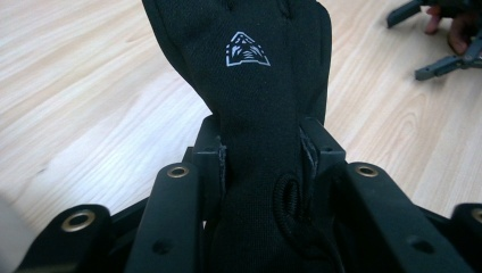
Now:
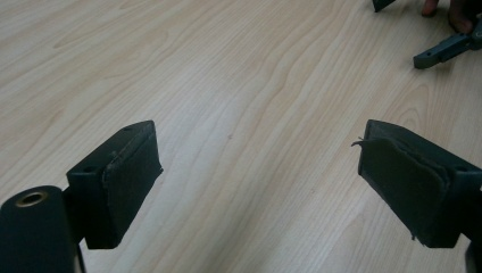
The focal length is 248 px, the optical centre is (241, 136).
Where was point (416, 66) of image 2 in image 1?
[417, 78]
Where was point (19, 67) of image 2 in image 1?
[103, 57]
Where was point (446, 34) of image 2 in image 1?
[444, 53]
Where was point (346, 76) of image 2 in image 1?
[361, 83]
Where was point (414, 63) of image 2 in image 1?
[415, 75]
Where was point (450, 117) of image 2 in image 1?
[440, 122]
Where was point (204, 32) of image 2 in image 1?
hidden
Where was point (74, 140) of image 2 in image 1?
[151, 118]
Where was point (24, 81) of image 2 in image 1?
[108, 68]
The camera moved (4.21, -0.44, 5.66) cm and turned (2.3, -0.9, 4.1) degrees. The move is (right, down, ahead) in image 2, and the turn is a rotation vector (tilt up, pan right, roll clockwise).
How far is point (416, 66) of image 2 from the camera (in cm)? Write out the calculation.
In image 1: (417, 78)
Lens distortion: small
Without the rotation = (417, 78) rotated by (-2.3, 0.9, -4.1) degrees = (417, 75)
Parallax in y = 75 − 66 = 9 px, too small to triangulate
Depth by eye ≈ 24.7 cm
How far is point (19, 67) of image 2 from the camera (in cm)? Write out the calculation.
In image 1: (103, 57)
Lens distortion: small
Without the rotation = (103, 57) rotated by (-2.3, 0.9, -4.1) degrees = (105, 78)
Parallax in x = 105 − 19 = 86 px
Pixels from centre = 105 − 241 = -136 px
Depth = (focal length × move right − pixels from centre × move ahead) ÷ parallax = (248 × 4.21 − (-136) × 5.66) ÷ 86 = (1044.08 − (-769.76)) ÷ 86 = 1813.84 ÷ 86 = 21.1 cm
